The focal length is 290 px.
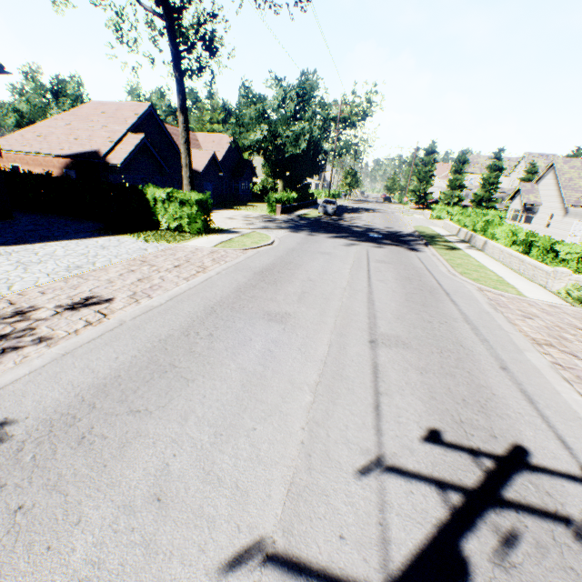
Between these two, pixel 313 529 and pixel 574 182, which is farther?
pixel 574 182

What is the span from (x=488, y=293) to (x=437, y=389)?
753 cm

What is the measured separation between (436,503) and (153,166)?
86.7 feet

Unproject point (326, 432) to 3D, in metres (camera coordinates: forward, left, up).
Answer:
(4.11, -0.51, -2.00)

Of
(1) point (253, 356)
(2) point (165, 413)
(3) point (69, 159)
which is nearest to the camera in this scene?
(2) point (165, 413)

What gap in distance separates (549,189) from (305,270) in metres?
33.9

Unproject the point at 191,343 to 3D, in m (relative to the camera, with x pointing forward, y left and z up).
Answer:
(5.90, 2.02, -1.06)

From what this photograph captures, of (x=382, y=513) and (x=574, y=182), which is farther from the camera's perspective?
(x=574, y=182)

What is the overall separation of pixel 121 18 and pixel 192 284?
56.4 ft

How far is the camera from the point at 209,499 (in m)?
3.11

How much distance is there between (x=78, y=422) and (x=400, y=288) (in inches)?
376

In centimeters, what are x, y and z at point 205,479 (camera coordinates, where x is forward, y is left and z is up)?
(331, 98, -215)

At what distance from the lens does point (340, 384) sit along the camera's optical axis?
513cm

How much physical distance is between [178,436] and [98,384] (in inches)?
70.5

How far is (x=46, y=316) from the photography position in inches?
247

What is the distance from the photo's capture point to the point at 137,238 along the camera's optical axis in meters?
13.8

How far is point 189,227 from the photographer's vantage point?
51.5ft

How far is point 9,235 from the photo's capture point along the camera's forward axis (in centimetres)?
1251

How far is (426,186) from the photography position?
179 feet

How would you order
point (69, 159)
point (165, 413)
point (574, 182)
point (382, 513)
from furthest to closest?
point (574, 182) → point (69, 159) → point (165, 413) → point (382, 513)

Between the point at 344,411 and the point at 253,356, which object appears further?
the point at 253,356

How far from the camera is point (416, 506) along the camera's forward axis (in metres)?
3.25

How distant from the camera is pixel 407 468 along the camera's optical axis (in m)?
3.68
